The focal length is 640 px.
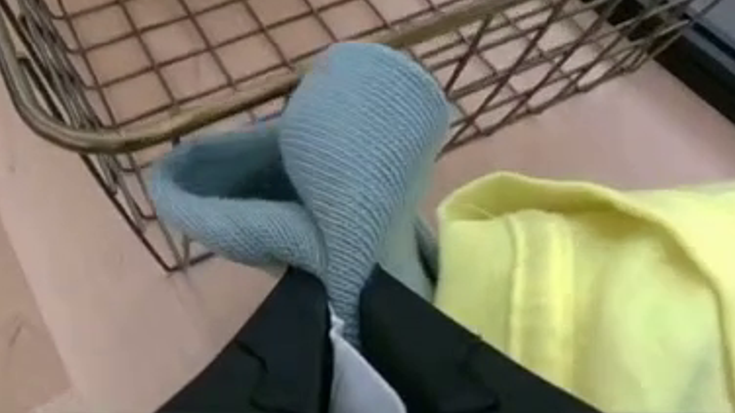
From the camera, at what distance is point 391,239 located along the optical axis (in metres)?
0.107

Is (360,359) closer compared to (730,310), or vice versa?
(360,359)

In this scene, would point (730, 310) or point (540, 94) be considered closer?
point (730, 310)

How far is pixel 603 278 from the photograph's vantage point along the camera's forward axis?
0.148 m

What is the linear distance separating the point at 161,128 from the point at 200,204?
20 mm

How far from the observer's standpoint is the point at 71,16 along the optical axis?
292 mm

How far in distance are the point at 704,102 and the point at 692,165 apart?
1.55 inches

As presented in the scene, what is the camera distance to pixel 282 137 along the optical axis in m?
0.107

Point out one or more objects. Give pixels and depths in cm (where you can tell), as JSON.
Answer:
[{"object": "yellow cloth", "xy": [657, 284], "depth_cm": 14.8}, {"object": "grey-green cloth", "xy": [325, 157], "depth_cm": 10.3}, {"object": "wire basket", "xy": [229, 20]}]

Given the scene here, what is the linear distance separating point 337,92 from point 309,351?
0.165 ft

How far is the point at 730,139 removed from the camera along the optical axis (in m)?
0.303

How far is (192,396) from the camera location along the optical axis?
0.061 m

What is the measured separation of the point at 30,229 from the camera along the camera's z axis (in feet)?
0.760

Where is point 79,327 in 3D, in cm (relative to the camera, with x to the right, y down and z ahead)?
(-10.4, 4.4, 21.5)

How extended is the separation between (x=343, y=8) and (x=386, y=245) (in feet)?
0.783

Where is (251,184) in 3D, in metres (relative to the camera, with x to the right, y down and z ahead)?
(-0.023, -0.004, 0.124)

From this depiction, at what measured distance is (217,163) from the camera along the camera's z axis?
0.120 metres

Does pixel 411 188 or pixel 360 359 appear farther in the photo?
pixel 411 188
